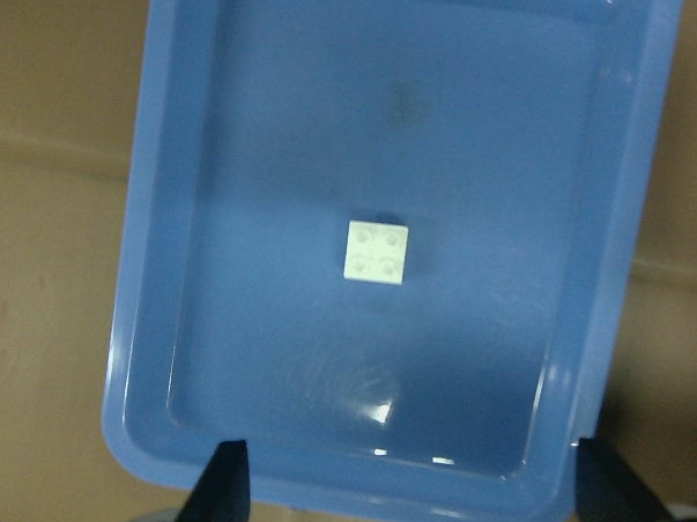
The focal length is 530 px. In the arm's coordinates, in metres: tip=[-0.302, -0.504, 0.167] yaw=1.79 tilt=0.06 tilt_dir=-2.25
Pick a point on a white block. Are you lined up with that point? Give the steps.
White block: pixel (376, 245)
Going straight down, the gripper lands at: (404, 329)
Offset right in the picture: about -0.016 m
Offset up in the picture: about 0.055 m
Picture right, in the arm's axes = (cos(yaw), sin(yaw)) = (cos(1.79), sin(1.79)) = (-0.217, 0.976)
Picture up, in the arm's axes = (-sin(yaw), cos(yaw)) = (-0.976, -0.217)
Move = offset right * picture right + offset up * picture up = -0.016 * (-0.217, 0.976) + 0.055 * (-0.976, -0.217) = (-0.050, -0.028) m
New position = tip + move = (-0.302, -0.504) + (-0.050, -0.028) = (-0.352, -0.532) m
Distance to move = sqrt((-0.050)^2 + (-0.028)^2) = 0.057 m
Lined up (within 0.02 m)? 0.057 >= 0.02, so no
